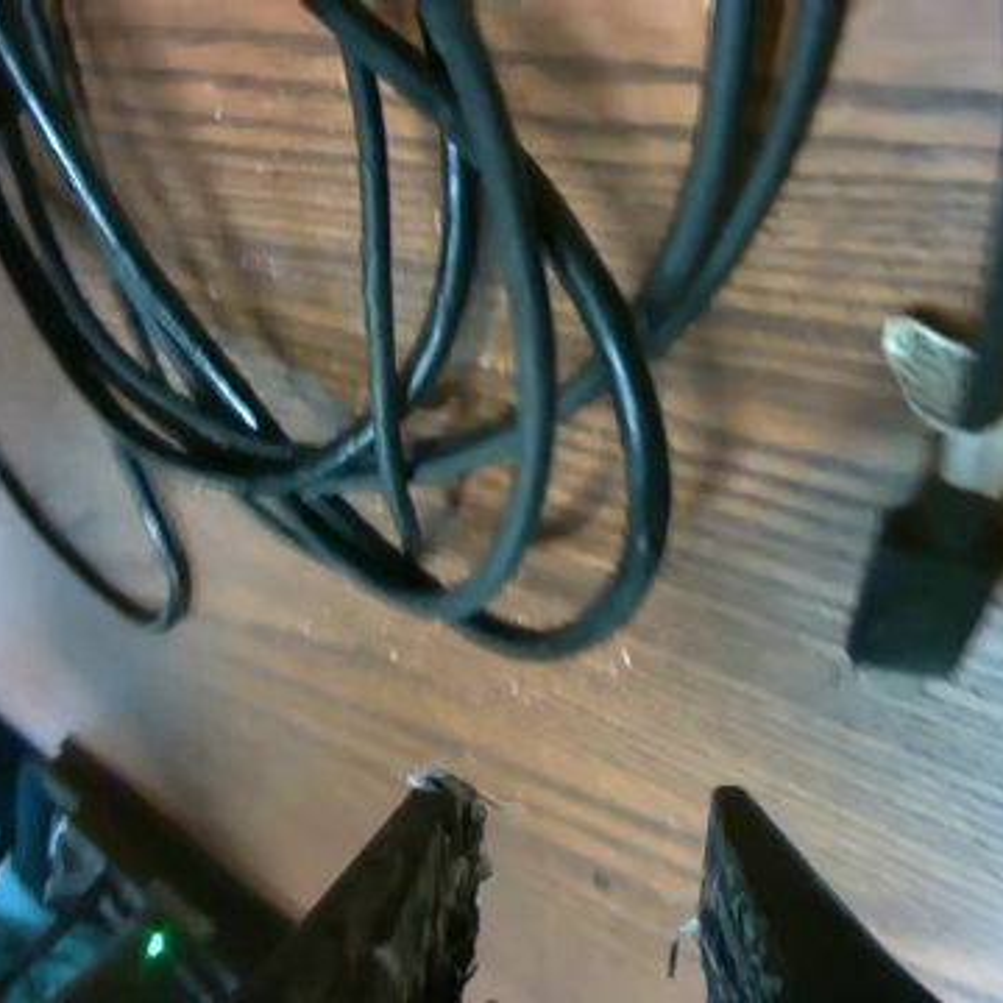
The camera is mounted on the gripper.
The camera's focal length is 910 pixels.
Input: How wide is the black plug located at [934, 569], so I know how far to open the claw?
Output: 1.2 cm
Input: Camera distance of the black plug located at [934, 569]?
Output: 9.1 cm
